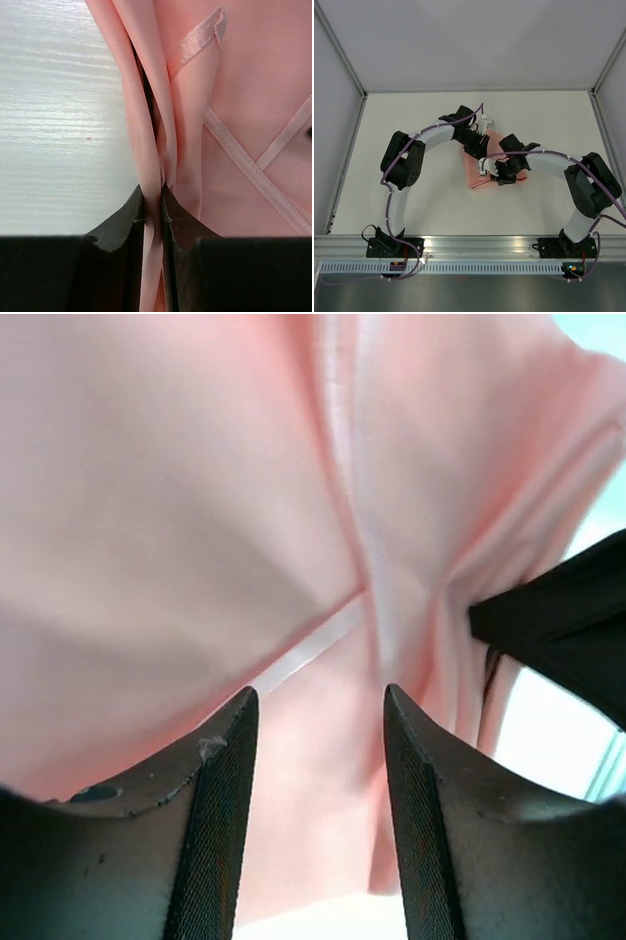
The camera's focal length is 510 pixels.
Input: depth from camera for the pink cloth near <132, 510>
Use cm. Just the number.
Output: 13.3
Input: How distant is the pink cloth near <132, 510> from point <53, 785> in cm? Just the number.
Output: 7.8
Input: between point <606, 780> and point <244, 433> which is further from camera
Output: point <606, 780>
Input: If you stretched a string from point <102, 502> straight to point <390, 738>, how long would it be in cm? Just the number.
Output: 9.4
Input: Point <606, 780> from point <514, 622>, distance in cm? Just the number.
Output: 23.0
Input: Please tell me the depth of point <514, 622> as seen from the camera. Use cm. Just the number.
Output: 19.9
